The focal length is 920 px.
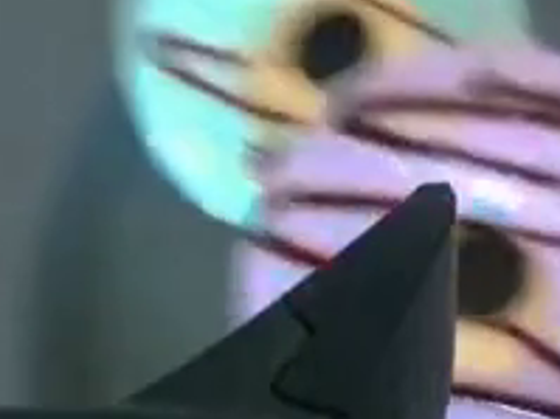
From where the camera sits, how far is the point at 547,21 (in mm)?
201

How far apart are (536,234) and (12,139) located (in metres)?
0.14

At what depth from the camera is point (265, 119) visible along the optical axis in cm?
18.1

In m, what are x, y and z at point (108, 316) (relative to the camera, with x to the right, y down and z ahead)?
(-0.036, 0.023, 0.219)

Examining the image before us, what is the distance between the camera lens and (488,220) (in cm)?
14.6

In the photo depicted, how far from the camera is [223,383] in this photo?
0.07 m

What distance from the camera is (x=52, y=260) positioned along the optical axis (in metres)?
0.23

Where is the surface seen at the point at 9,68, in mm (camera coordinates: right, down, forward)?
(-63, -35, 236)

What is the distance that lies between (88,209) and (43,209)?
1.5 cm

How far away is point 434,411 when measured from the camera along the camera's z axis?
9.9 cm

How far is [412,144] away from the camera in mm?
148

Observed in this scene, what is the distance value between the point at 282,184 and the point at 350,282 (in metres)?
0.08

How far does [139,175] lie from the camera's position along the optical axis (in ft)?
0.71

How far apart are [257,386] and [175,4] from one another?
127 mm

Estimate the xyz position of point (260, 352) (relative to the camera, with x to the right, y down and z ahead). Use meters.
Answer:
(-0.001, 0.010, 0.070)

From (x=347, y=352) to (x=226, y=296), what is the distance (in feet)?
0.48

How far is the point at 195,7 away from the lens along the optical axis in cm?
17.9

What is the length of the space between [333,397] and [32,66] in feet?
0.61
